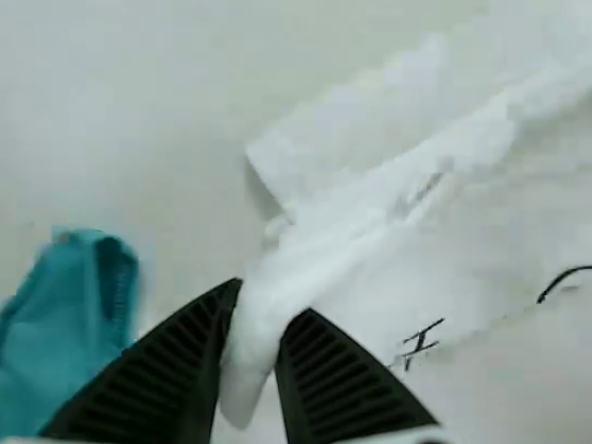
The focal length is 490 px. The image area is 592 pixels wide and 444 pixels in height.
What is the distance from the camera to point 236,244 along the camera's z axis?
0.24m

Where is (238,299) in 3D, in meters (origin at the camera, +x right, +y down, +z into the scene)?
(-0.015, 0.020, 0.124)

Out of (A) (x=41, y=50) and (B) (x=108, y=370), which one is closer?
(B) (x=108, y=370)

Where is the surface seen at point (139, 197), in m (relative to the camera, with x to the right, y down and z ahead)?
(-0.076, -0.012, 0.238)

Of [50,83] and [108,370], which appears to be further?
[50,83]

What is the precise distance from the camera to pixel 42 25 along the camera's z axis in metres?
0.22

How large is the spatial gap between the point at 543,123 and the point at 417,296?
0.09 metres

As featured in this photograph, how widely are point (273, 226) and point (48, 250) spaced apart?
0.347 ft

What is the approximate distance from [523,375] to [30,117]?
26.7 centimetres

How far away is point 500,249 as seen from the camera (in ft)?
0.75

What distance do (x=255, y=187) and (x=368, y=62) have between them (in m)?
0.07

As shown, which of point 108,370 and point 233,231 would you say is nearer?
point 108,370

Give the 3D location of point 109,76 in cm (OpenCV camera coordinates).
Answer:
(-8.6, -6.8, 22.7)

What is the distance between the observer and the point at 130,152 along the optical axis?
0.23 meters

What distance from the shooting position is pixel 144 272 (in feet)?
0.81

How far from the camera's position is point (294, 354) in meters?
0.11

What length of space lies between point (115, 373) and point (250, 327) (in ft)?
0.11

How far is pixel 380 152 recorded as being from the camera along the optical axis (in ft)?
0.74

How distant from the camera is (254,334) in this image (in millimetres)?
116

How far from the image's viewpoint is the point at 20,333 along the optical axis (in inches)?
9.19

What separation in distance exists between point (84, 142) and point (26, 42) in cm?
5.2
